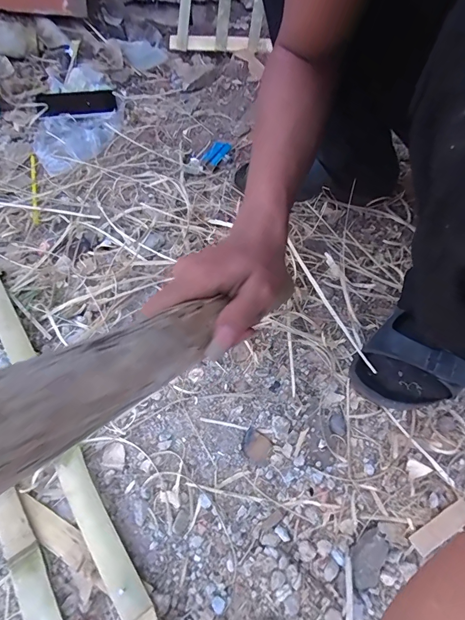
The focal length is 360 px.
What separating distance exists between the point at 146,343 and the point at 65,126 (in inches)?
29.91

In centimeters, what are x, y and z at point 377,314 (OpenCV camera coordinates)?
(19.8, 0.6, 49.0)

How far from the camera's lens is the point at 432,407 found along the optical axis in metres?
0.41

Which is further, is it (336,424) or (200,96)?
(200,96)

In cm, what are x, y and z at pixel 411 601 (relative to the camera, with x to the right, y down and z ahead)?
(7.3, 11.8, 14.3)

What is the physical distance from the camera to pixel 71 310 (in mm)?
466

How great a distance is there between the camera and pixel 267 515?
0.35 m

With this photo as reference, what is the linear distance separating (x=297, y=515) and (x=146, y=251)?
0.38 meters

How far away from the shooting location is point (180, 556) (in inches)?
13.05

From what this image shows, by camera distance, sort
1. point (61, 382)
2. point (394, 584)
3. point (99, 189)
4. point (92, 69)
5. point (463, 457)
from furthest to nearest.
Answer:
point (92, 69) → point (99, 189) → point (463, 457) → point (394, 584) → point (61, 382)

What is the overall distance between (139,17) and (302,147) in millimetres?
1120

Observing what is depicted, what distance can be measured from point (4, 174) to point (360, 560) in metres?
0.77

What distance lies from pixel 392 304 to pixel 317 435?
21.7cm

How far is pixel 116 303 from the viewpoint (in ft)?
1.59

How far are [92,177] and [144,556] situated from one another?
0.59 metres

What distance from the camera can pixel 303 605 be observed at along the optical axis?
0.31 meters

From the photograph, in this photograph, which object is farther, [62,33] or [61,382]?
[62,33]

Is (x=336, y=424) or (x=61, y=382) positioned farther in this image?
(x=336, y=424)

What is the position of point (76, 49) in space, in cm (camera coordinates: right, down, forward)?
(-37.6, -62.5, 87.5)

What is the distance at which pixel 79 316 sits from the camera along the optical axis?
46.6 cm

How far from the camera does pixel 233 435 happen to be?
39.1 centimetres

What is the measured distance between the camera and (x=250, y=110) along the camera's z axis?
78.2cm

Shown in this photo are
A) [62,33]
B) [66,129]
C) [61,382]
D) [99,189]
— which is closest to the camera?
[61,382]
